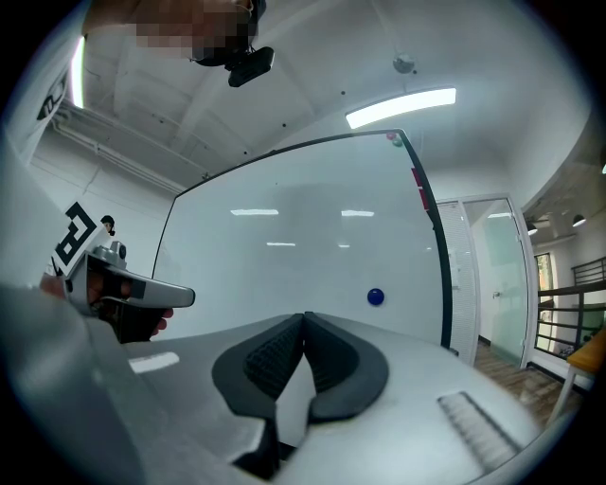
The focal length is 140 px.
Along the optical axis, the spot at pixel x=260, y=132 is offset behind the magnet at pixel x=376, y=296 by 1889mm.
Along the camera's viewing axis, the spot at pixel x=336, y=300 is 252mm out.
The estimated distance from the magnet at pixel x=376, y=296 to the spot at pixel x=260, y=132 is 2917mm.
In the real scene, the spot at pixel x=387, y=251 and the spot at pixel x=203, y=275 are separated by 509mm, point to point.
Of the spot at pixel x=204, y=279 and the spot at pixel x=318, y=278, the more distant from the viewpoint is the spot at pixel x=204, y=279.
